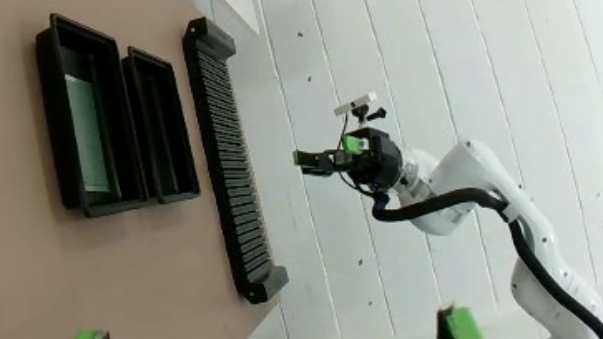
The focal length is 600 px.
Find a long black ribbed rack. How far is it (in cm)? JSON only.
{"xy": [208, 45], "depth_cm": 102.3}
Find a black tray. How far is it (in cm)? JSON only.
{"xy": [160, 93], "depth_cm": 76.8}
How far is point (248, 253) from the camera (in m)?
0.96
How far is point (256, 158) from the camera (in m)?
2.17
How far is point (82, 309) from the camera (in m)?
0.49
